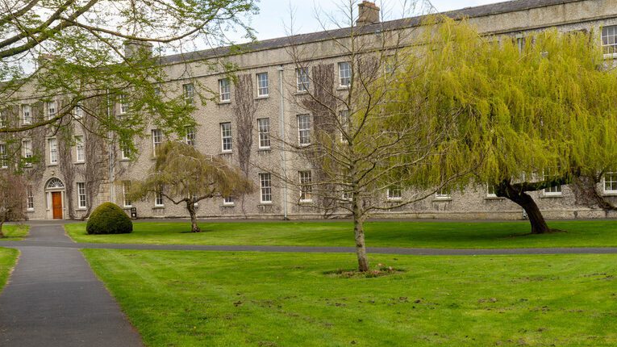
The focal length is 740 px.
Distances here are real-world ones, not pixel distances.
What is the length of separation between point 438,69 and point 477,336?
1701cm

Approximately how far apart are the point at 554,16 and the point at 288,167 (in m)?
16.6

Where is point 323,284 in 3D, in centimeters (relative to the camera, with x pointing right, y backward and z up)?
(31, -1619, -241)

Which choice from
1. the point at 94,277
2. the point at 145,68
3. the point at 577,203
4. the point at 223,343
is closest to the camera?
the point at 223,343

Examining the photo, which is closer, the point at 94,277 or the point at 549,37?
the point at 94,277

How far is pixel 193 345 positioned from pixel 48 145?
4805 centimetres

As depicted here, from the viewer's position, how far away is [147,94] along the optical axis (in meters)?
11.9

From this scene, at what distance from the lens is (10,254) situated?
2708cm

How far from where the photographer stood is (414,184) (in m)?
26.2

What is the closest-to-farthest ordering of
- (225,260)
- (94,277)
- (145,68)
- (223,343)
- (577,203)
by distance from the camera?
(223,343)
(145,68)
(94,277)
(225,260)
(577,203)

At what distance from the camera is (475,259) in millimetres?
20314

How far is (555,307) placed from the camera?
1234 cm

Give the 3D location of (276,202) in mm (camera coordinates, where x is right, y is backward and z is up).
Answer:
(-2033, -45411, -1804)

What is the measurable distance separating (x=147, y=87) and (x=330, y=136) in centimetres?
757

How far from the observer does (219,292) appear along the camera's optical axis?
15.5m

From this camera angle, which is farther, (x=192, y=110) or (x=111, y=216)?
(x=111, y=216)

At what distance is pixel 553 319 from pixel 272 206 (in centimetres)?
3474

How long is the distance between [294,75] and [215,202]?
10.3 metres

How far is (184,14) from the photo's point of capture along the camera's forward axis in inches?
436

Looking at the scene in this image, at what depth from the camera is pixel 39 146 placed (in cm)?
5143

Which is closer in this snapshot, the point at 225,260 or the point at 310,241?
the point at 225,260

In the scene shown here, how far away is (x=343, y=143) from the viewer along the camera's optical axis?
20.5 meters

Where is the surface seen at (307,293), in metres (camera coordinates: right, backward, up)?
(-0.04, -14.91, -2.40)
